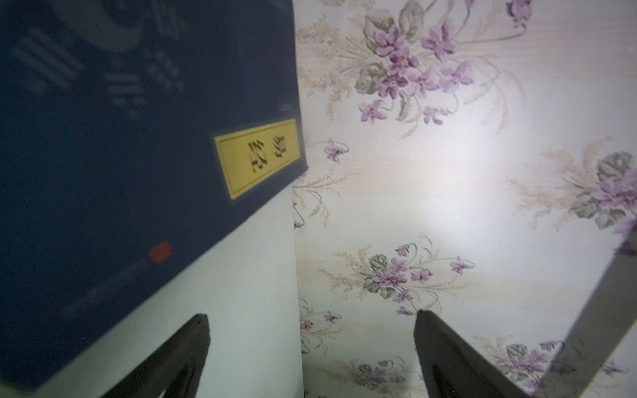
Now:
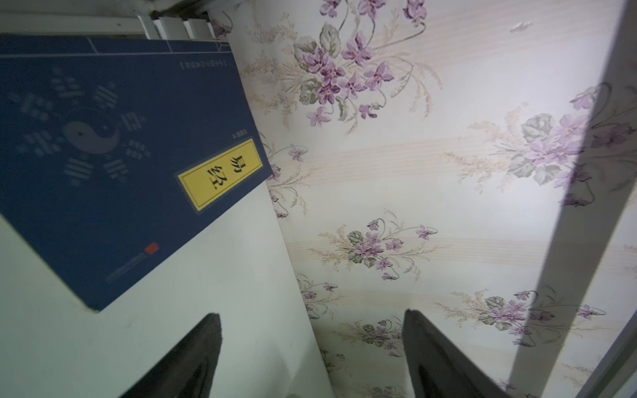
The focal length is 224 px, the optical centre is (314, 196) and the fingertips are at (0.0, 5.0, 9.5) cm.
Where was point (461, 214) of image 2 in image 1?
[506, 249]
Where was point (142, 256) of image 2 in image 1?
[142, 265]
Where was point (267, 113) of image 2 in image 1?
[310, 95]
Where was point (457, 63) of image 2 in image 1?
[548, 79]
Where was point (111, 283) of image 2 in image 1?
[72, 320]
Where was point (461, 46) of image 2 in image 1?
[557, 60]
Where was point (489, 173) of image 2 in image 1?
[549, 209]
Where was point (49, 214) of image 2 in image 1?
out of view
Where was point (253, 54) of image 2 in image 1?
[311, 16]
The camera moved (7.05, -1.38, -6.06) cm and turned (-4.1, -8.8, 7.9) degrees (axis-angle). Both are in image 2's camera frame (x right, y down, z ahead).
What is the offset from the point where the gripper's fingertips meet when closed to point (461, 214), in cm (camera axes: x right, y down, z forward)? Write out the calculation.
Same point in image 1: (506, 249)
Lens distortion: small
Without the rotation = (506, 249) rotated by (4.1, 8.8, -7.9) degrees = (578, 206)
Disparity in x = 578 - 461 = 117 px
Pixels from centre = 578 - 314 = 264 px
Depth = (focal length * move right - pixels from centre * move ahead) / disparity = (224 * 7.05 - 264 * (-6.06)) / 117 = (1579.2 - (-1599.84)) / 117 = 3179.04 / 117 = 27.2 cm
Right of the camera = (x - centre x) * depth / focal length = (461 - 314) * 27.2 / 224 = 17.9 cm
Down from the camera = (y - centre y) * depth / focal length = (214 - 196) * 27.2 / 224 = 2.2 cm
From the fingertips = (right, down, depth) - fingertips = (17.9, 2.2, 27.2) - (0.0, 5.0, 9.5) = (17.9, -2.8, 17.7) cm
Between the fingers? no
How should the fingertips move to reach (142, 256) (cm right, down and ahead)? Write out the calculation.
Same point in image 1: (142, 265)
Lens distortion: small
Without the rotation = (142, 265) rotated by (4.1, 8.8, -7.9) degrees = (202, 260)
Disparity in x = 202 - 142 = 60 px
Pixels from centre = 202 - 314 = -112 px
Depth = (focal length * move right - pixels from centre * move ahead) / disparity = (224 * 7.05 - (-112) * (-6.06)) / 60 = (1579.2 - 678.72) / 60 = 900.48 / 60 = 15.0 cm
Right of the camera ~ -11.6 cm
Down from the camera ~ 3.8 cm
From the fingertips = (right, down, depth) - fingertips = (-11.6, 3.8, 15.0) - (0.0, 5.0, 9.5) = (-11.6, -1.2, 5.5) cm
Between the fingers? no
